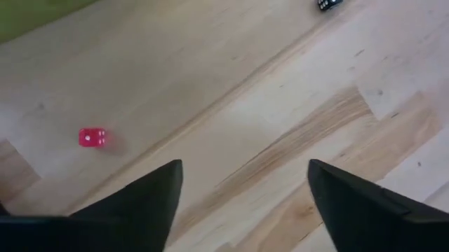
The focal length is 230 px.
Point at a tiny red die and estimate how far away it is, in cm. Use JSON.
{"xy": [92, 137], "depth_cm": 16.1}
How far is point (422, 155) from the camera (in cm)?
20.4
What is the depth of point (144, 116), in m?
0.176
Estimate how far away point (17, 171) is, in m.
0.168
